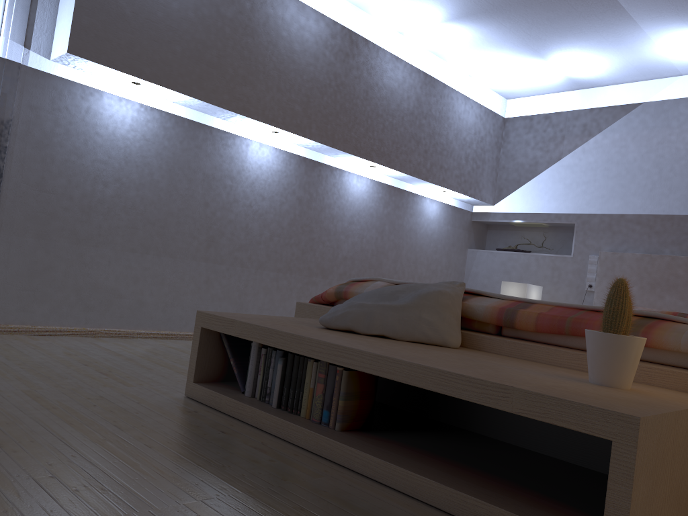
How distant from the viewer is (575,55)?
175 inches

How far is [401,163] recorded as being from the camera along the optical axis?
15.0ft

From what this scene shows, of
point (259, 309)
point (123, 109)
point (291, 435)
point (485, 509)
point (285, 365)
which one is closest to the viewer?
point (485, 509)

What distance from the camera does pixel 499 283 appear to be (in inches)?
213

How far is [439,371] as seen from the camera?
137 cm

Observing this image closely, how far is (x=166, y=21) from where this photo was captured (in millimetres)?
3155

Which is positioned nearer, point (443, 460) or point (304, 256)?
point (443, 460)

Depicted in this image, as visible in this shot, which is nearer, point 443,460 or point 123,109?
point 443,460

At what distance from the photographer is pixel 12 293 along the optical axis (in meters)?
2.92

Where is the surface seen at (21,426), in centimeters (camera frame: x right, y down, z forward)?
(-82, 43, 152)

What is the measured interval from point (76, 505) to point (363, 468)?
2.21ft

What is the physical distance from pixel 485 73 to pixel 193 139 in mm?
2690

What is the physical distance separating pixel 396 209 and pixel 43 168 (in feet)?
8.98

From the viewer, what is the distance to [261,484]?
52.4 inches

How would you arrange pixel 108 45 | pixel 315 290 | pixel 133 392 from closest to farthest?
pixel 133 392, pixel 108 45, pixel 315 290

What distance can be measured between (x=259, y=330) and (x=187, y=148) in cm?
201

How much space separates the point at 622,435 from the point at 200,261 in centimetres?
294

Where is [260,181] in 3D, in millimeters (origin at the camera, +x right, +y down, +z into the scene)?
(-551, -507, 3925)

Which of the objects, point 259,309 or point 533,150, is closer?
point 259,309

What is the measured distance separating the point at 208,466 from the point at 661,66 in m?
4.47

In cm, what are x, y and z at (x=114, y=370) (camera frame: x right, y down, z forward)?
(-92, 45, 239)

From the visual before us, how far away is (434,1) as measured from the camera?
390 centimetres

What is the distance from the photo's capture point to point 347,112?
4.13m
